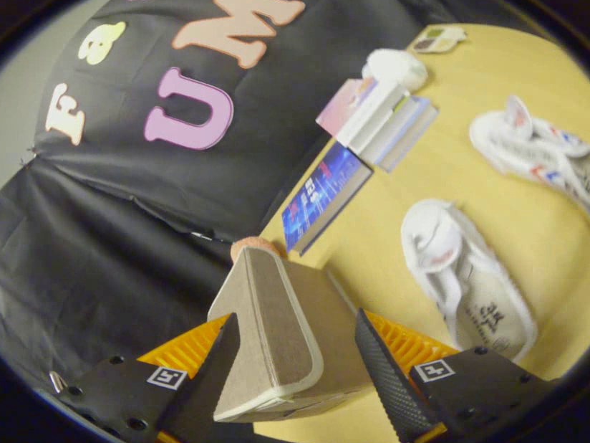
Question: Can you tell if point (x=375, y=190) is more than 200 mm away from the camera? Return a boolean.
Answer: True

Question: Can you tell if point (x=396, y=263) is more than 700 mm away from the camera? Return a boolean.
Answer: False

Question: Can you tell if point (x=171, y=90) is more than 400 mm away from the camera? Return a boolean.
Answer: True

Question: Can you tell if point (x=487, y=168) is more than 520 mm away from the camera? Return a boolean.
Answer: False

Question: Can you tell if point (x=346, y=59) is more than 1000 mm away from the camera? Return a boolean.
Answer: False

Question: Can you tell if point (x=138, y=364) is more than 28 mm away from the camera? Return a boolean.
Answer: True

